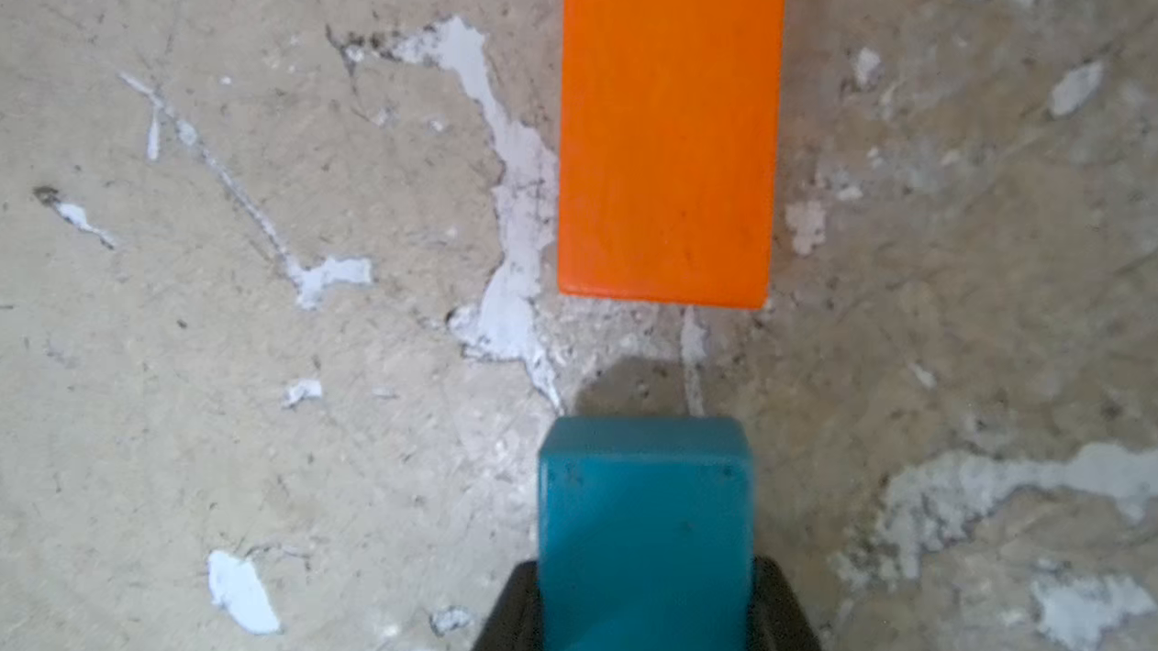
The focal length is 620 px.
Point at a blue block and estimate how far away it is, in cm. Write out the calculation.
Position in the image: (646, 484)
Edges: (542, 606), (747, 606)
Size in pixels = 747 - 542 = 205 px
True size ≈ 2.8 cm
Depth = focal length * true size / size in pixels = 620 * 2.8 / 205 = 8.5 cm
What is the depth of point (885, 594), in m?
0.095
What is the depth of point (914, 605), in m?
0.094
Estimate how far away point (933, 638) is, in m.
0.094
